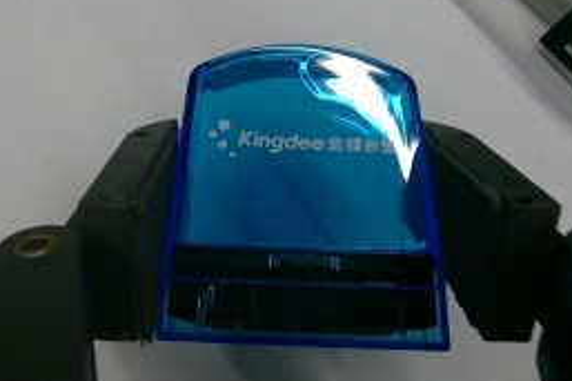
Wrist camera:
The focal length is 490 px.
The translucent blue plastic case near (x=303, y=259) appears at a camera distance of 75mm.
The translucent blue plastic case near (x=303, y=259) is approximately 43mm in width.
